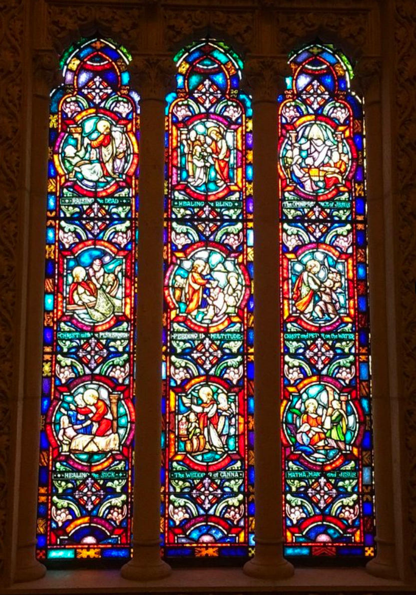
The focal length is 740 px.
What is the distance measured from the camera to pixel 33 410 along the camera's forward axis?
4.85m

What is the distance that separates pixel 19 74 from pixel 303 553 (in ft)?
12.3

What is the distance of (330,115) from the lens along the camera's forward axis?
5.48m

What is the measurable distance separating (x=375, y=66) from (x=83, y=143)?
215 cm

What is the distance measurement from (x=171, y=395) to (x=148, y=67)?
2276 millimetres

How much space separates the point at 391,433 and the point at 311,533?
88 centimetres

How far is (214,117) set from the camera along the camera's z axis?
5.42 m

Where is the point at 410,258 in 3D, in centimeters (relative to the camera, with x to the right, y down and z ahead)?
(135, -26, 495)

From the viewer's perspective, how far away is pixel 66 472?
4.99 meters

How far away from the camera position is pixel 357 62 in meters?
5.33

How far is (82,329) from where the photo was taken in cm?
513

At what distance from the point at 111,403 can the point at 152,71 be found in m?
2.32

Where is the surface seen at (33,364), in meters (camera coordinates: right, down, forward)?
(-1.15, 0.44, 4.88)

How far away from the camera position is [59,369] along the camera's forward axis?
509 cm

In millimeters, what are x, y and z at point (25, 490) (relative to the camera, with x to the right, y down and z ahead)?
(-1175, 1241, 4793)

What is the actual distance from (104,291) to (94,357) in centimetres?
47

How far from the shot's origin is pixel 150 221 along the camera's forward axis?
5.05 meters

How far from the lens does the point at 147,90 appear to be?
518 cm
